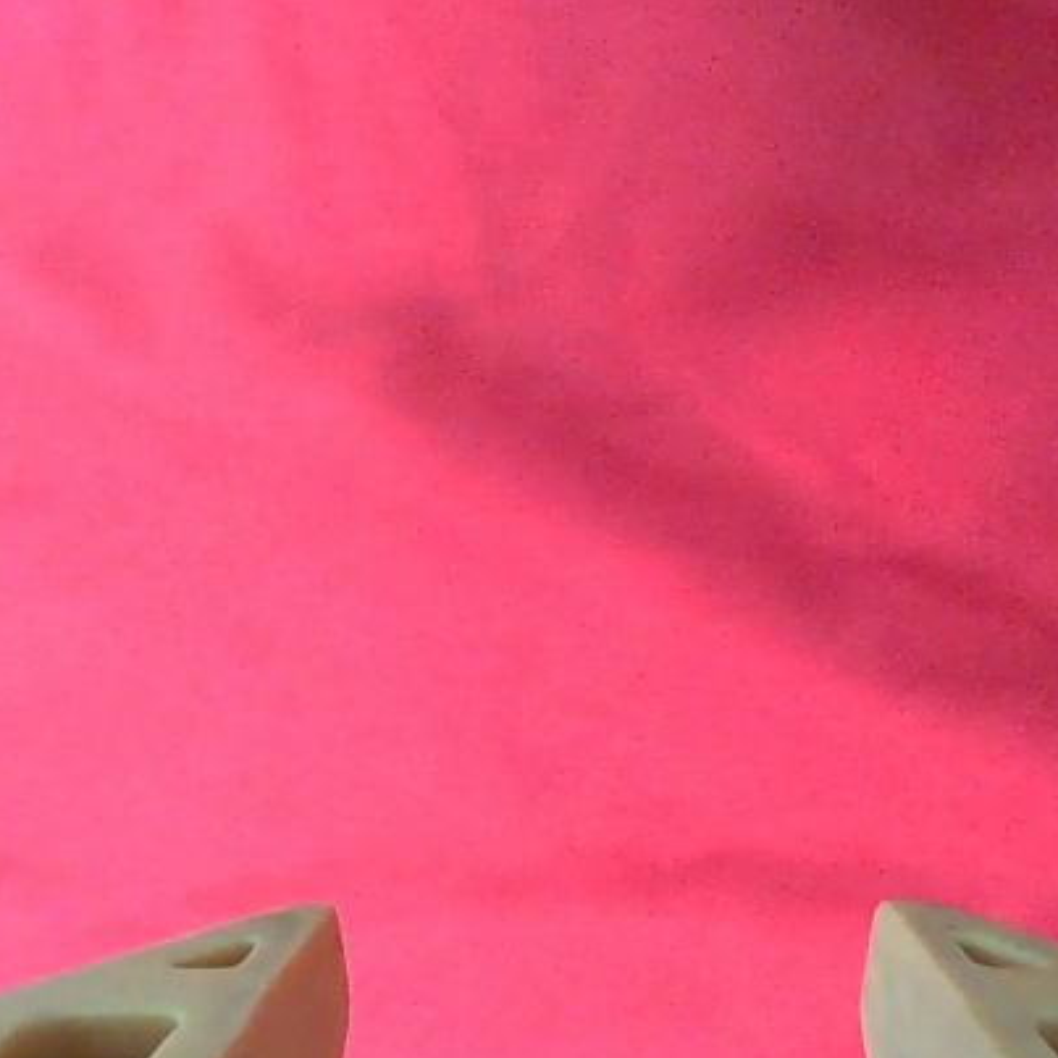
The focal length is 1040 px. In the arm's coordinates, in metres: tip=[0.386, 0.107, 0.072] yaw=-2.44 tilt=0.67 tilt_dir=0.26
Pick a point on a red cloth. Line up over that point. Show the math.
Red cloth: at (602, 473)
Going straight down, the gripper lands at: (865, 757)
Offset right in the image ≈ -0.043 m
Offset up in the image ≈ 0.036 m
Image right, in the arm's axes = (cos(yaw), sin(yaw)) = (cos(-2.44), sin(-2.44)) = (-0.764, -0.645)
Image up, in the arm's axes = (-sin(yaw), cos(yaw)) = (0.645, -0.764)
Move = offset right · image right + offset up · image up = -0.043 · (-0.764, -0.645) + 0.036 · (0.645, -0.764) = (0.056, 0.000) m
Target = tip + move = (0.386, 0.107) + (0.056, 0.000) = (0.442, 0.107) m
Length of the move = √(0.056² + 0.000²) = 0.056 m
Lined up before the move (within 0.02 m)? 0.056 ≥ 0.02, so no
